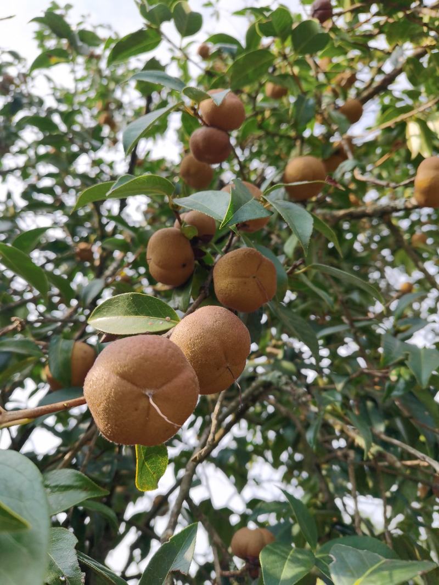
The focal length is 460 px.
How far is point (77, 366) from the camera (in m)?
0.404
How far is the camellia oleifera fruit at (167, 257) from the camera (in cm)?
30.9
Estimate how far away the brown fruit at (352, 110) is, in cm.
56.7
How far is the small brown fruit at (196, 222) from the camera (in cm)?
32.8
